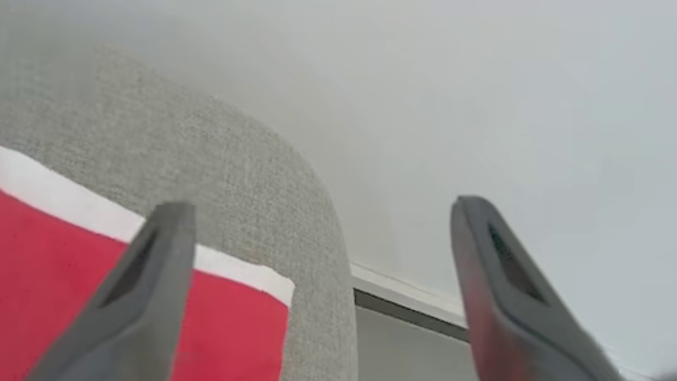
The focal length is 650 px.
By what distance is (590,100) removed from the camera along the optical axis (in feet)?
1.48

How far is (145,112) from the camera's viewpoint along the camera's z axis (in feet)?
0.96

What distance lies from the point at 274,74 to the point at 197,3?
69 mm

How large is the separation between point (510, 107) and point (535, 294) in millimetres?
382

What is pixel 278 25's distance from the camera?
16.03 inches

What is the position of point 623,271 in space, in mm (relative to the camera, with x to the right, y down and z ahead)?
(271, 76, 607)

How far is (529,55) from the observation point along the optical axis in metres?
0.42

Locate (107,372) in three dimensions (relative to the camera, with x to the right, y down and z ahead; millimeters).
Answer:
(-28, 22, 77)

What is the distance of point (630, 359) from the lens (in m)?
0.75

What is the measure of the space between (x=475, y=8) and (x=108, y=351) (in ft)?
1.18

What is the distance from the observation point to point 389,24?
0.41 meters

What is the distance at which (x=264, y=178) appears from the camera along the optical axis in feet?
1.05

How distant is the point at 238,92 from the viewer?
449 mm

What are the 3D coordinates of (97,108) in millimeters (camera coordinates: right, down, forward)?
(-101, -35, 273)

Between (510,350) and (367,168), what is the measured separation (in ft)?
1.39

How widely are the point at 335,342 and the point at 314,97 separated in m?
0.21

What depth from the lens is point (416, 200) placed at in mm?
533
